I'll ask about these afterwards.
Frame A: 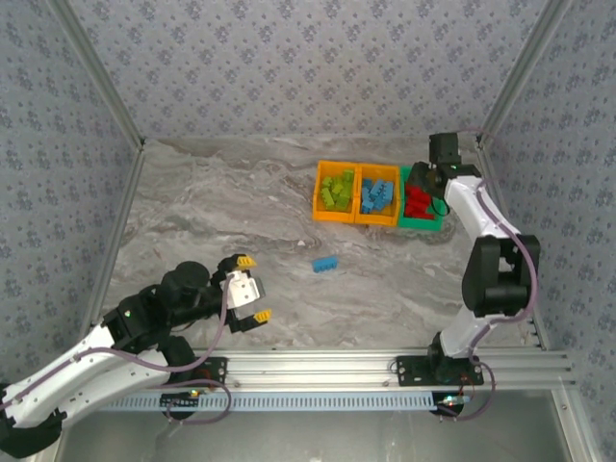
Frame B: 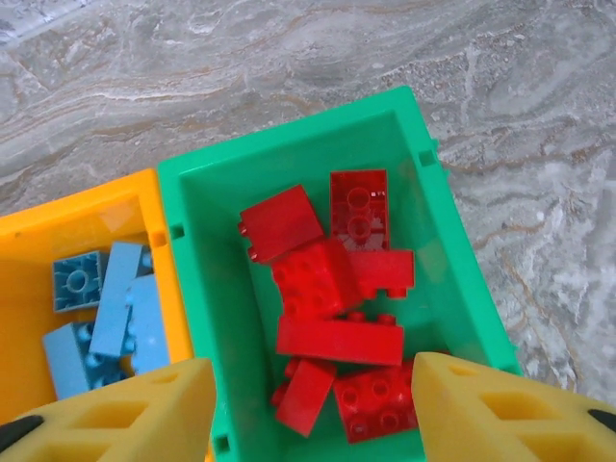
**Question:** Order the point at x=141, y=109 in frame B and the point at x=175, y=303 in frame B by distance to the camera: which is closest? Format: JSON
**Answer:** {"value": "point at x=175, y=303 in frame B"}

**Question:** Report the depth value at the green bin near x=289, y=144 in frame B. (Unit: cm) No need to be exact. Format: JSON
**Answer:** {"value_cm": 17}

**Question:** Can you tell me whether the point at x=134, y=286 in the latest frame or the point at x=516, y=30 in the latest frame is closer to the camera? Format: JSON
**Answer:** {"value": "point at x=134, y=286 in the latest frame"}

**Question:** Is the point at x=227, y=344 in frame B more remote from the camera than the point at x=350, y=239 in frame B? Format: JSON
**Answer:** {"value": false}

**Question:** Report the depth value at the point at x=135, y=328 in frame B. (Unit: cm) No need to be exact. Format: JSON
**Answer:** {"value_cm": 18}

